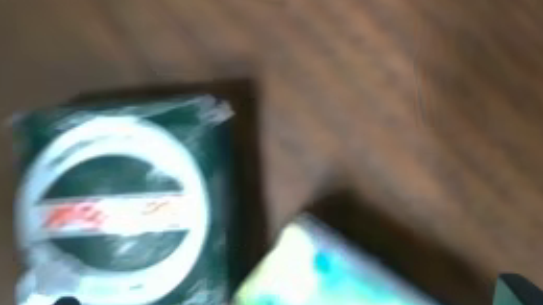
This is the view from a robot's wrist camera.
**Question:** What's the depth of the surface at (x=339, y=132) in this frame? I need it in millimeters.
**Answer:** I'd say 213 mm.

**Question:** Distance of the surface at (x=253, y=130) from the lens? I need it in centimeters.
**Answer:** About 21.7 cm.

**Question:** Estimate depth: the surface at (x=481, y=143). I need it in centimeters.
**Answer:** The depth is 20.8 cm.

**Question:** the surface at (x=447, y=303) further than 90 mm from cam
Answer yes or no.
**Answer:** yes

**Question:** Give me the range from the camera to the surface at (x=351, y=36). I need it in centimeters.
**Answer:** Roughly 21.2 cm from the viewpoint.

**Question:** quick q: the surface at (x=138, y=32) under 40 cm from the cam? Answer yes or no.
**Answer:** yes

